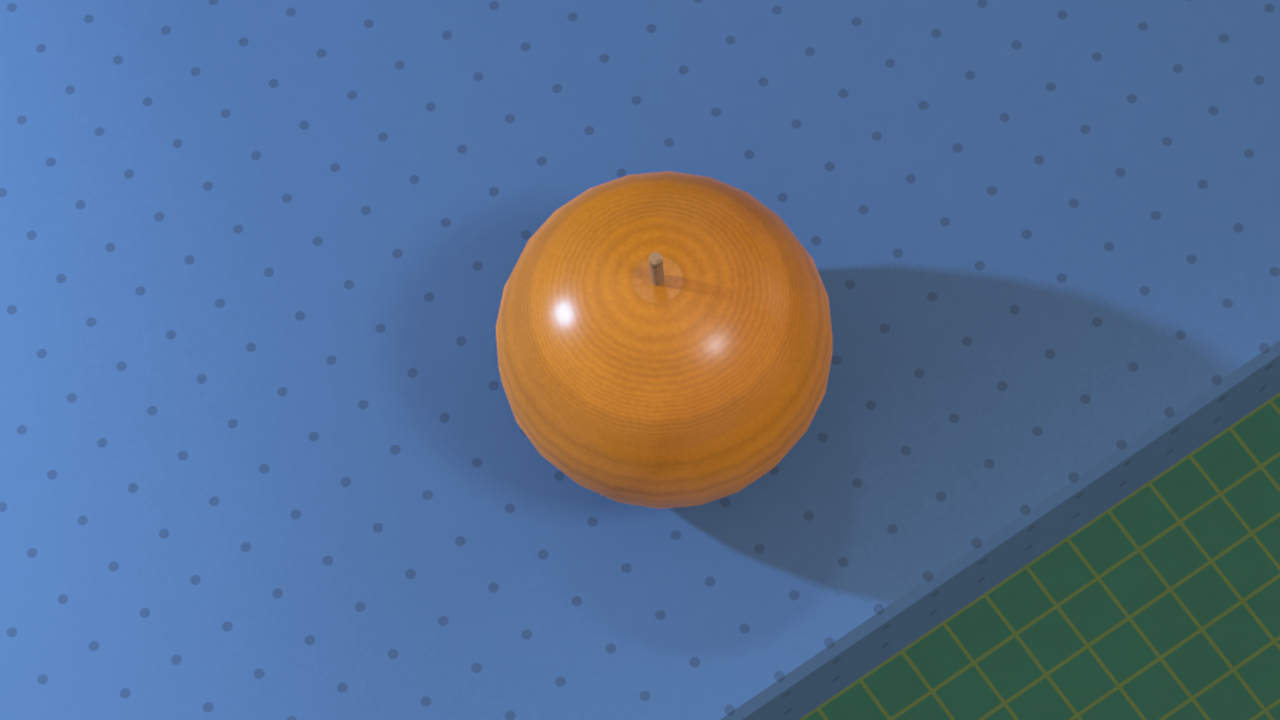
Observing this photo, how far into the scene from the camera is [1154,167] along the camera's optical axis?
78.4 centimetres

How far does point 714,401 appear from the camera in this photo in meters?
0.71

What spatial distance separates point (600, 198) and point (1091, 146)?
115mm

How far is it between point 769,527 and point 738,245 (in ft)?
0.22

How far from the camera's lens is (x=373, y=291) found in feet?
2.57

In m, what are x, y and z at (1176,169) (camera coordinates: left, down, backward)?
(-0.109, -0.039, -0.784)

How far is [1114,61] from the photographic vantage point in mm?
793

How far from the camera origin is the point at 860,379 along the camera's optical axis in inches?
30.32

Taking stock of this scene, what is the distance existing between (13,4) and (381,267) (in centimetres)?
10.0

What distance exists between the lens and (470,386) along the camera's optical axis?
774mm

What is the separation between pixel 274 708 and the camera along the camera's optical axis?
0.75m

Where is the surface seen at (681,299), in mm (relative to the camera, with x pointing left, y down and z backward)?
(-8, -11, -714)

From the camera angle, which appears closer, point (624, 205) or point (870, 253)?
point (624, 205)

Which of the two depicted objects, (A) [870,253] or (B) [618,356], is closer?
(B) [618,356]

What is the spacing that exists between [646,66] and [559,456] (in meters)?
0.10

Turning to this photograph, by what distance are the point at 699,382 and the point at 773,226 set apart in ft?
0.12

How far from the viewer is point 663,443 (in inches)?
28.25

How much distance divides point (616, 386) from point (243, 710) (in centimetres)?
10.3

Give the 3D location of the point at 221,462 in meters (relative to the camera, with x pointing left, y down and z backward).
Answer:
(0.084, 0.020, -0.770)

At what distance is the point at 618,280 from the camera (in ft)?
2.35
